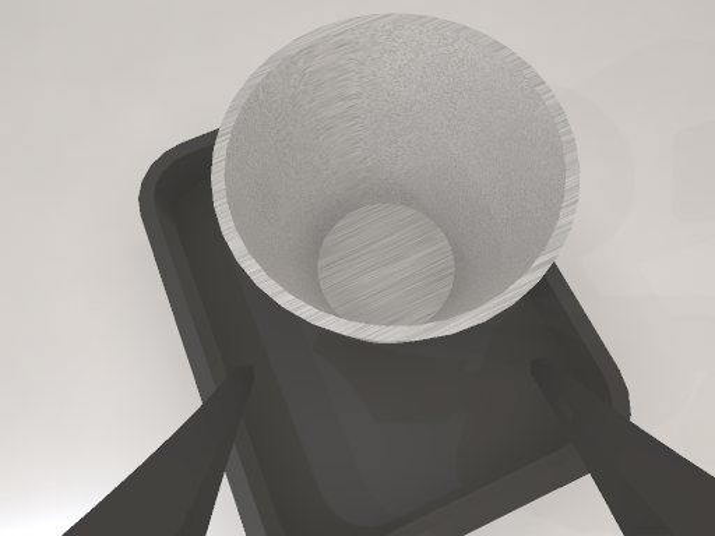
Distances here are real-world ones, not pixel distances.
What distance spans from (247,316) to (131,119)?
106 millimetres

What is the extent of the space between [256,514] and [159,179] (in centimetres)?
11.9

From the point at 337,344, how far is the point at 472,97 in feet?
0.315

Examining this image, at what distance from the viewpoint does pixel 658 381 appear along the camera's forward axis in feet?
0.574

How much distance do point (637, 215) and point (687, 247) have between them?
0.071 ft

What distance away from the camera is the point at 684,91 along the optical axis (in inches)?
8.29

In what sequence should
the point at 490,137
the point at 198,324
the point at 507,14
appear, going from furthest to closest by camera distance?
the point at 507,14 > the point at 198,324 > the point at 490,137

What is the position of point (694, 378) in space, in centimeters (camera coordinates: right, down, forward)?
(12.0, 4.0, 17.5)

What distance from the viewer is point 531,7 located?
0.227m

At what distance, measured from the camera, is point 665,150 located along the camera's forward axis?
0.203 meters

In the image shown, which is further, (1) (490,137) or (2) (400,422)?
(2) (400,422)

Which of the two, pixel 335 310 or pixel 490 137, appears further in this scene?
pixel 335 310

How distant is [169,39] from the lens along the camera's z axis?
0.750 feet

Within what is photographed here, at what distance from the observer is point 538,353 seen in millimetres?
176

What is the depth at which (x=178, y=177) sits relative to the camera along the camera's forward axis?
0.190m

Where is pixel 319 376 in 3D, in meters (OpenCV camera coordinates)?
(-0.014, 0.039, 0.177)

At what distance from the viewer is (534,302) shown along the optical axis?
181 mm
